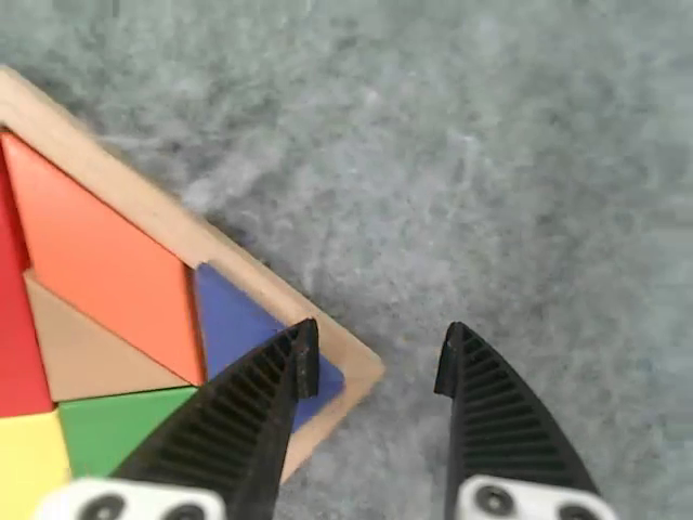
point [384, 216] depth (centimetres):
14.0
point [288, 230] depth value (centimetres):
13.7
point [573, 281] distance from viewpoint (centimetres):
15.4
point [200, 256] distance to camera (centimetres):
12.6
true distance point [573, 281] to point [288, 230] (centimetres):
9.0
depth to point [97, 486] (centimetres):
7.3
